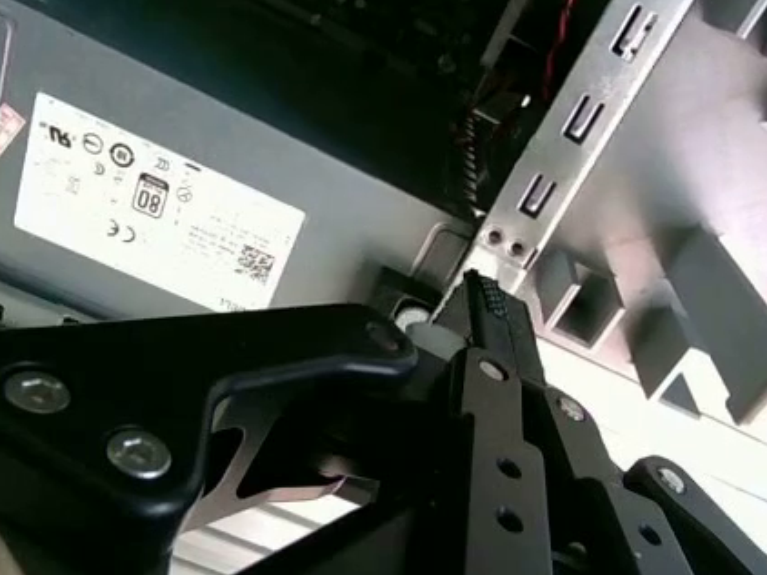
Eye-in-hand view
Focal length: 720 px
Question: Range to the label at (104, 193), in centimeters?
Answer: ~20.5 centimeters

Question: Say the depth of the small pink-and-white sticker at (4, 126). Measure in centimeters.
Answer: ~19.6 centimeters

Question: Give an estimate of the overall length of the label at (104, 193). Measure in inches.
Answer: ~3.0 inches

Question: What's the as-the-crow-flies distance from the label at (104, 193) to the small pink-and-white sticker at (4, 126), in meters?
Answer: ~0.030 meters

